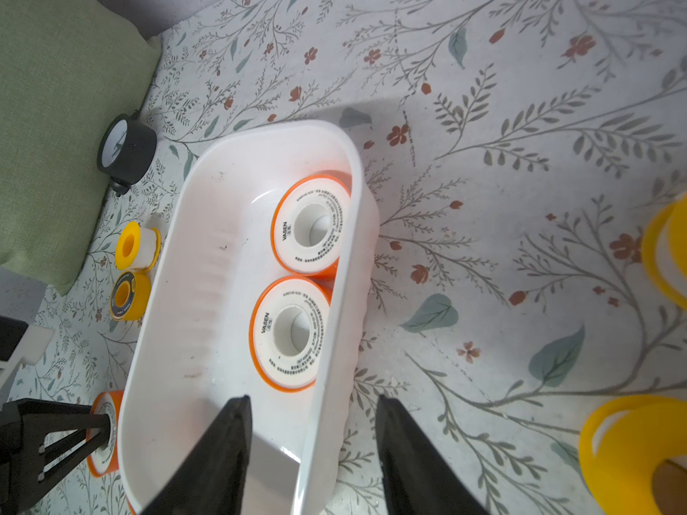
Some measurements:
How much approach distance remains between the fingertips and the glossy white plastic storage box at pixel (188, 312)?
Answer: 135 millimeters
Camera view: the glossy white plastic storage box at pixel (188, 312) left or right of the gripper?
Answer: Left
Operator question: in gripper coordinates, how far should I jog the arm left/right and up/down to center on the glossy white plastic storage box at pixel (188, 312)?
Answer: Left 106 millimeters / down 65 millimeters
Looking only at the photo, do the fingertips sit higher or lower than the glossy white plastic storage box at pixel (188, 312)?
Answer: Lower
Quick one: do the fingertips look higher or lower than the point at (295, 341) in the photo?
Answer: Lower
